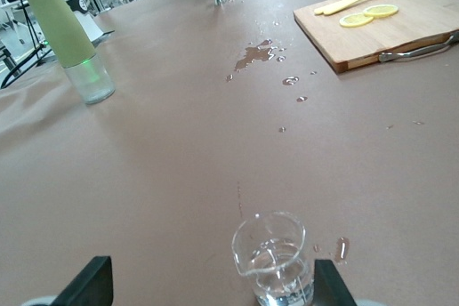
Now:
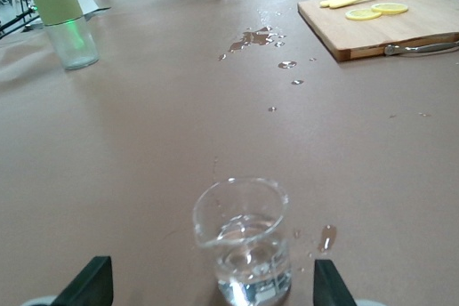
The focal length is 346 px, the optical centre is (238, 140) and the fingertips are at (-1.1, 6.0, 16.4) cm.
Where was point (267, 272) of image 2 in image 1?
[295, 287]
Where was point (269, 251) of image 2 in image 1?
[295, 267]
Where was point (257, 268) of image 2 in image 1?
[287, 285]
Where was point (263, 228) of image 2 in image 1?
[287, 248]
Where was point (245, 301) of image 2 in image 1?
out of view
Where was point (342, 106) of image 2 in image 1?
[345, 120]
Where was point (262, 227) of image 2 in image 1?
[286, 247]
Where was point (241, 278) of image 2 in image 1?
[275, 294]
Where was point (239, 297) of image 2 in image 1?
out of view
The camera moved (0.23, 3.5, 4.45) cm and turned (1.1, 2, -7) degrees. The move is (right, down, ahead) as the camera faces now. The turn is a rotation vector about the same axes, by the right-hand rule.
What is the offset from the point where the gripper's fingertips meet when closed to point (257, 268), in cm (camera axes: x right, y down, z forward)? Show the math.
Same point in image 1: (287, 285)
Lens distortion: small
Corrected for the turn = (287, 285) rotated by (-1.1, -2, 7) degrees = (257, 297)
Disparity in y = 297 - 268 = 29 px
Pixels from centre = 297 - 140 = 157 px
Depth = (focal length * move down - pixels from centre * move ahead) / disparity = (346 * 3.5 - 157 * 4.45) / 29 = (1211 - 698.65) / 29 = 512.35 / 29 = 17.7 cm
Right of the camera = (x - centre x) * depth / focal length = (257 - 238) * 17.7 / 346 = 1.0 cm
Down from the camera = (y - centre y) * depth / focal length = (268 - 140) * 17.7 / 346 = 6.5 cm
From the fingertips = (right, down, depth) - fingertips = (1.0, 6.5, 17.7) - (-1.1, 6.0, 16.4) = (2.1, 0.5, 1.3) cm
If I closed now, would that point be between the fingertips? maybe
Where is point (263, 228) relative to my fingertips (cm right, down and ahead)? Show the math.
Same point in image 1: (287, 248)
Lens distortion: small
Corrected for the turn = (287, 248) rotated by (-1.1, -2, 7) degrees = (261, 259)
Disparity in y = 259 - 228 = 31 px
Pixels from centre = 259 - 140 = 119 px
Depth = (focal length * move down - pixels from centre * move ahead) / disparity = (346 * 3.5 - 119 * 4.45) / 31 = (1211 - 529.55) / 31 = 681.45 / 31 = 22.0 cm
Right of the camera = (x - centre x) * depth / focal length = (263 - 238) * 22.0 / 346 = 1.6 cm
Down from the camera = (y - centre y) * depth / focal length = (228 - 140) * 22.0 / 346 = 5.6 cm
From the fingertips = (right, down, depth) - fingertips = (1.6, 5.6, 22.0) - (-1.1, 6.0, 16.4) = (2.7, -0.4, 5.6) cm
If I closed now, would that point be between the fingertips? no
